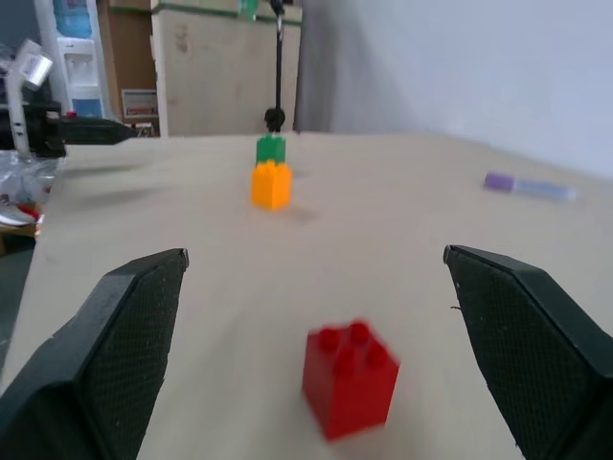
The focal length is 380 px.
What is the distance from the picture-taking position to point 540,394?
0.214 ft

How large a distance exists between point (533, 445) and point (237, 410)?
0.434ft

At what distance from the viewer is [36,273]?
10.39 inches

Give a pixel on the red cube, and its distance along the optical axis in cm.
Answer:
[350,379], 14.5 cm

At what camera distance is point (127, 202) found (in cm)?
38.5

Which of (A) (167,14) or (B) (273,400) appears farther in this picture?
(A) (167,14)

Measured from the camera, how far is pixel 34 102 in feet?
1.177

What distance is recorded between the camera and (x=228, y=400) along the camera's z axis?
17.5cm

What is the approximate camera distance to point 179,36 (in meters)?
1.143

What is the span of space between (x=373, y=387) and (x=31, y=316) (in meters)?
0.204

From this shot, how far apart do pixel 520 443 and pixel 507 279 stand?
0.101 feet

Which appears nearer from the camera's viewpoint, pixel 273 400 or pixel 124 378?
pixel 124 378

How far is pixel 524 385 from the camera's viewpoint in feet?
0.227

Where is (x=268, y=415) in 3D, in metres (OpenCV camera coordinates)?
(-0.014, 0.085, 0.170)

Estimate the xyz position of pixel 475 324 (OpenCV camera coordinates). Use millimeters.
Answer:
(41, 22, 87)

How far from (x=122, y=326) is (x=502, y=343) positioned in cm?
7.3

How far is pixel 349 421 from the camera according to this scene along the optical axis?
15.6 cm

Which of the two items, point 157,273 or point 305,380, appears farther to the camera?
point 305,380
